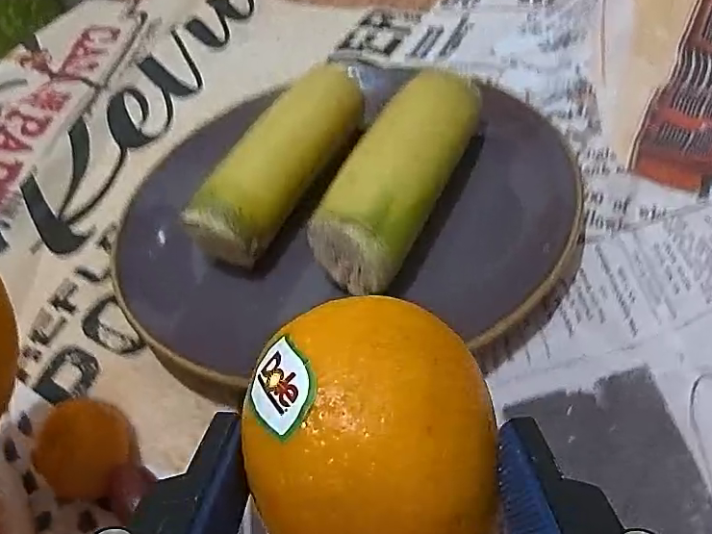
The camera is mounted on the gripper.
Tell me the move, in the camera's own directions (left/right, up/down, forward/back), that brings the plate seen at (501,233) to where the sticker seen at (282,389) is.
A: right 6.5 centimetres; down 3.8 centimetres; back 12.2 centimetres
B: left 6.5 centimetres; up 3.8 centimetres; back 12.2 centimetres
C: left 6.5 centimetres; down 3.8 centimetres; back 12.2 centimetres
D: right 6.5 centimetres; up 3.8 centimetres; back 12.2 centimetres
C
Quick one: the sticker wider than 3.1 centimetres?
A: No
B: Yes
A
